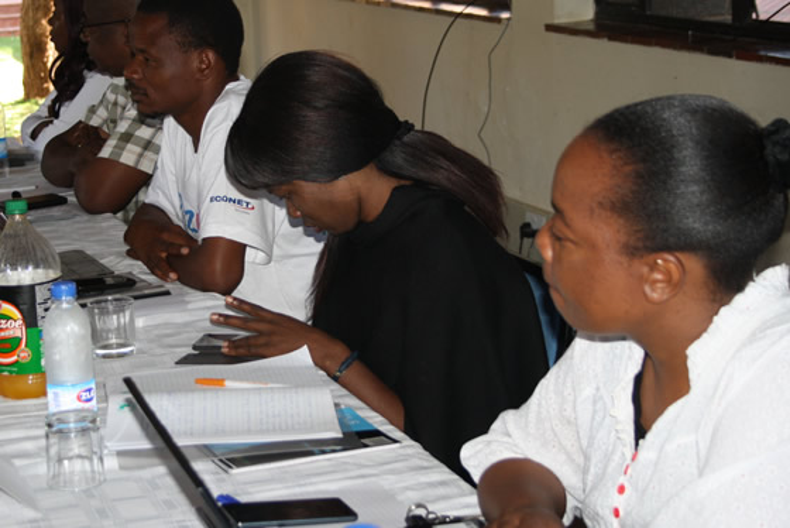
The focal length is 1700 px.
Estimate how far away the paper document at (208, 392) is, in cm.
235.5
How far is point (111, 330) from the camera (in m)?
2.725
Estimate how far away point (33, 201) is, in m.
3.841
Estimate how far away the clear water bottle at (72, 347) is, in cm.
236.3
